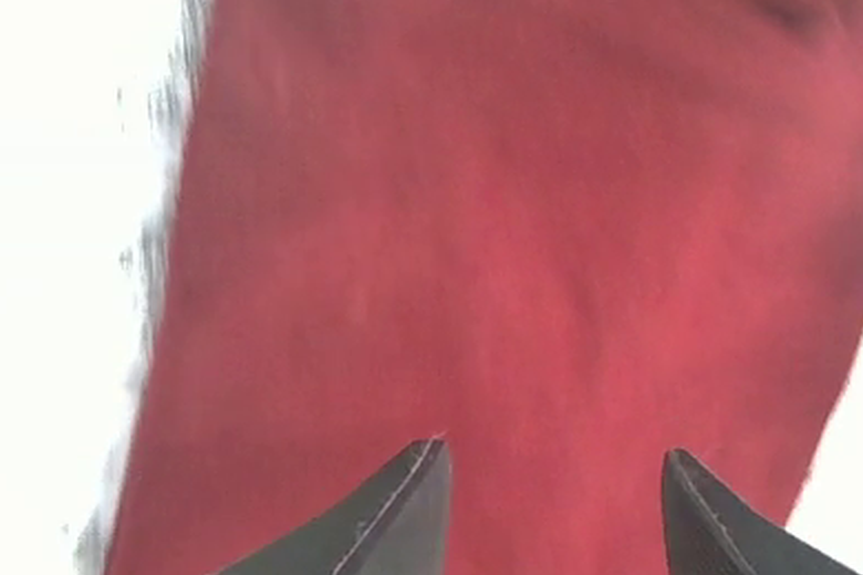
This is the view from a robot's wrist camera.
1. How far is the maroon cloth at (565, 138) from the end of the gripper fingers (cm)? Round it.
about 10 cm
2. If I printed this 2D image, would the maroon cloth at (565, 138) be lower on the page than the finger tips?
no
